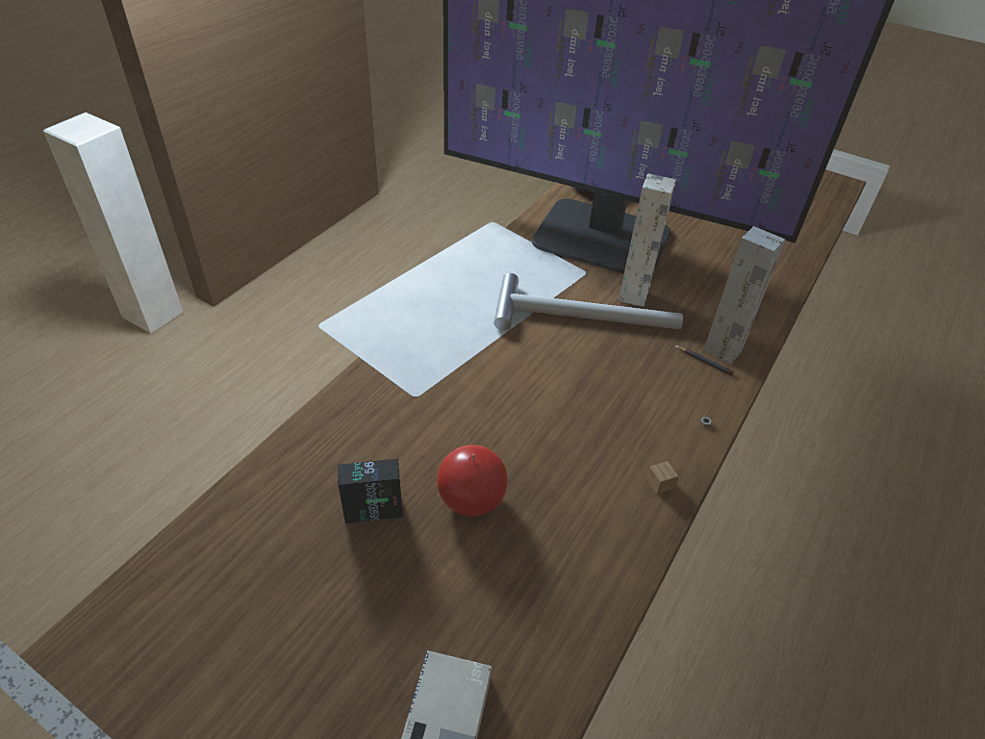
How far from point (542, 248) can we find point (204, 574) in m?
0.75

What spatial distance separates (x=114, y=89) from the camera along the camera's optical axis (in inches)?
129.24

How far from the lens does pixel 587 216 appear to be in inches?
51.82

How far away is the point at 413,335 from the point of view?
1086 mm

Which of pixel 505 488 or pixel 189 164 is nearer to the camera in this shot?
pixel 505 488

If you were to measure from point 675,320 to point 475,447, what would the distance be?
16.85 inches

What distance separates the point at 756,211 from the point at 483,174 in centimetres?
188.9

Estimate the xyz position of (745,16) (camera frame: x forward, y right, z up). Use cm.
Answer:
(96.6, 33.9, 47.3)

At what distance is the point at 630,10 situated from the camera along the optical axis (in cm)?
101.8

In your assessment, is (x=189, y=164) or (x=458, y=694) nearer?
(x=458, y=694)

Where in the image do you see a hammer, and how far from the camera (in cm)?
[575, 309], 111.3 cm

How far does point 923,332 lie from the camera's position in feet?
7.59

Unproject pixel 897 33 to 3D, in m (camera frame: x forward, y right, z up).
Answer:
(4.217, 2.372, 1.967)

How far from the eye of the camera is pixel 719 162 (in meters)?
1.11

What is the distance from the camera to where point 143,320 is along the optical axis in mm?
2126

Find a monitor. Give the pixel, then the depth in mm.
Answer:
[656,105], 1090 mm

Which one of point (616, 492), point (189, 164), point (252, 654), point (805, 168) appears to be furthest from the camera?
point (189, 164)

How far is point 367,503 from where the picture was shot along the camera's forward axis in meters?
0.83

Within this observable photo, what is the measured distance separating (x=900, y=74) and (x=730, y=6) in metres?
3.52
